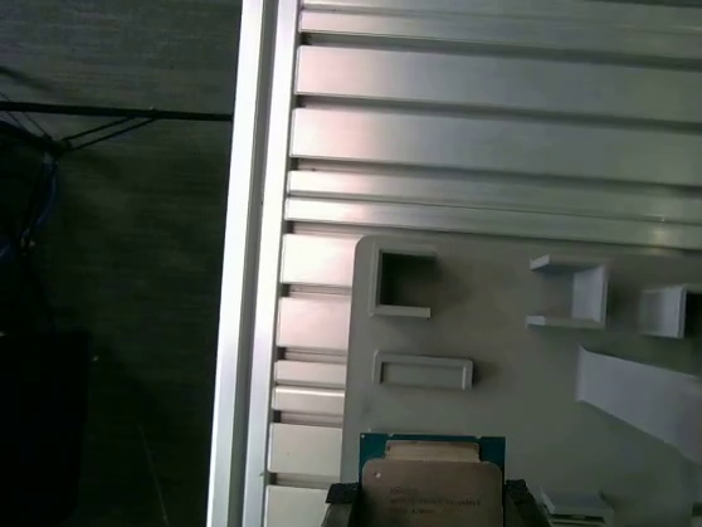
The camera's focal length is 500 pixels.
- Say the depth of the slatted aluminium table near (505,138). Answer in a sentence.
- It's roughly 312 millimeters from the lens.
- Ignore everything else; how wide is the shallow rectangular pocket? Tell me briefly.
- About 19 millimeters.
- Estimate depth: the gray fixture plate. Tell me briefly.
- About 305 millimeters.
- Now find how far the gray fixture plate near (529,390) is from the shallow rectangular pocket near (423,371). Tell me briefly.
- approx 67 millimeters
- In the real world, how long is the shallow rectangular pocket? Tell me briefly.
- 58 millimeters or so.
